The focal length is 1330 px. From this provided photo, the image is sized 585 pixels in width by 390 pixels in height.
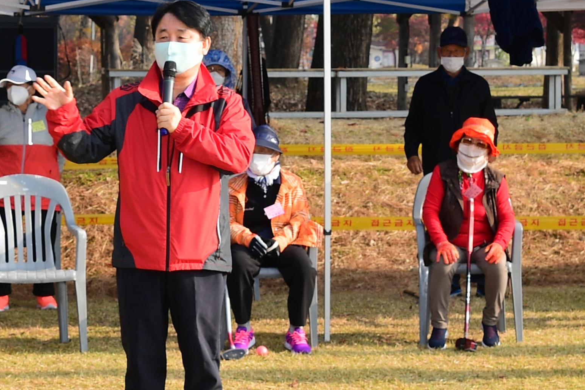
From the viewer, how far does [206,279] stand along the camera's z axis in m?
4.78

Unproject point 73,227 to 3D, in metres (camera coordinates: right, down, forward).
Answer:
(-1.25, 0.19, 7.57)

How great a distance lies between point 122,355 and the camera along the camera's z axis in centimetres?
746

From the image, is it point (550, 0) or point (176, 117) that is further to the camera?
point (550, 0)

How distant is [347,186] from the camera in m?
13.3

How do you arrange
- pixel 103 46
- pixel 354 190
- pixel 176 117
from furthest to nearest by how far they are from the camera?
pixel 103 46
pixel 354 190
pixel 176 117

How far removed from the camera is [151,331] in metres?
4.79

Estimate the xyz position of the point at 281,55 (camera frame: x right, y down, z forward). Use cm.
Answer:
(-16, -206, 1967)

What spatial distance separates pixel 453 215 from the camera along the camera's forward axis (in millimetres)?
7625

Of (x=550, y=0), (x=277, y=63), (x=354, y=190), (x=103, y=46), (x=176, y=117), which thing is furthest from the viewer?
(x=103, y=46)

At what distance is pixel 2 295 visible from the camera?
8860 millimetres

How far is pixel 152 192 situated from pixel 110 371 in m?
2.55

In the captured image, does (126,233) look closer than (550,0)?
Yes

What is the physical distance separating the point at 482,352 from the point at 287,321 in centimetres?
159

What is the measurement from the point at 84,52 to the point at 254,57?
3403cm

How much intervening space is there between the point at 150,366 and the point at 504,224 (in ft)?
10.8

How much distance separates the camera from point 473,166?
24.6 ft

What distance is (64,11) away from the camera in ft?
32.7

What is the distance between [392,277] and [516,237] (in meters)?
3.18

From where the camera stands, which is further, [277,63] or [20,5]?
[277,63]

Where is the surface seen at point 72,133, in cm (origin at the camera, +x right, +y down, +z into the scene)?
(-76, -21, 461)

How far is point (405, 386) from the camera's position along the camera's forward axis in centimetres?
669

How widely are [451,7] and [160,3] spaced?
255 cm
